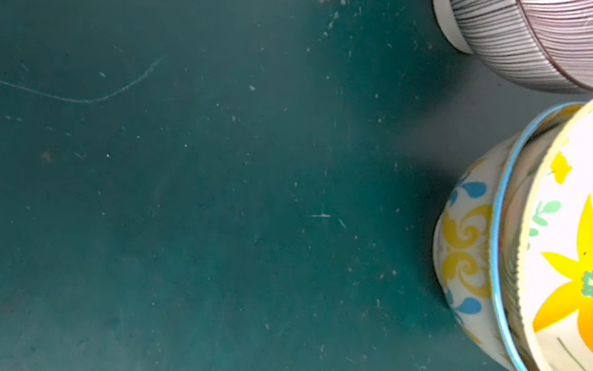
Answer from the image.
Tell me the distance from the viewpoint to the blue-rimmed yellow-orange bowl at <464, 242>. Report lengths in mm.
That's 218 mm.
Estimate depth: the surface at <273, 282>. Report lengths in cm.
Depth: 20.8 cm.
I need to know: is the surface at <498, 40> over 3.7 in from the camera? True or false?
True.
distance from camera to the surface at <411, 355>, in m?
It's about 0.249 m away.
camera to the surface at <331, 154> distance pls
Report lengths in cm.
The surface at <331, 154> sits about 23.0 cm away.
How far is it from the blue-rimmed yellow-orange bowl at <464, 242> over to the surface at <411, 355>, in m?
It's about 0.062 m.
